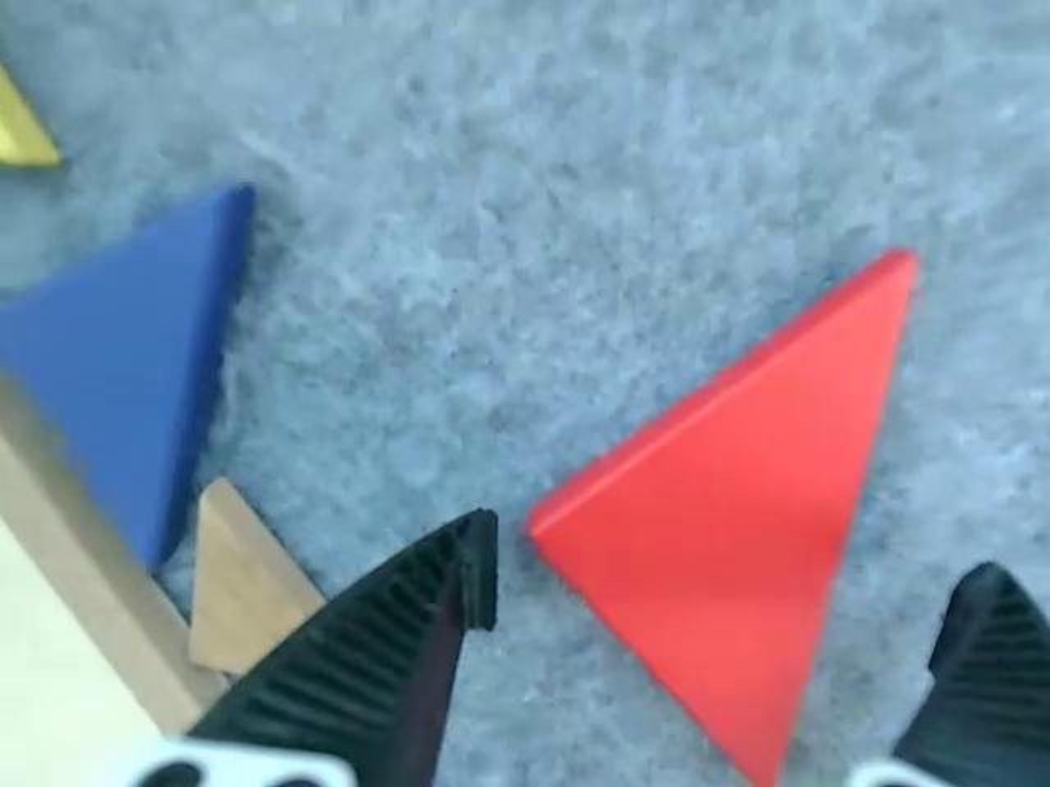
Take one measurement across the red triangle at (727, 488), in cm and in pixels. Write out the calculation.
Real size ~ 3.8 cm
Edges: (606, 454), (851, 523)
Apparent size = sqrt((851 - 606)**2 + (523 - 454)**2) = 255 px
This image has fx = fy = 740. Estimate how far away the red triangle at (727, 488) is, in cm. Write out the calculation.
Distance from the camera = focal length * real size / apparent size = 740 * 3.8 / 255 = 11.0 cm
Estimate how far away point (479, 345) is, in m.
0.12
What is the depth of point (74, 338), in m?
0.11
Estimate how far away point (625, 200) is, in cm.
10.6
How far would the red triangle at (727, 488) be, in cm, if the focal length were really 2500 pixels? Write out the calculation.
Distance from the camera = focal length * real size / apparent size = 2500 * 3.8 / 255 = 37.3 cm
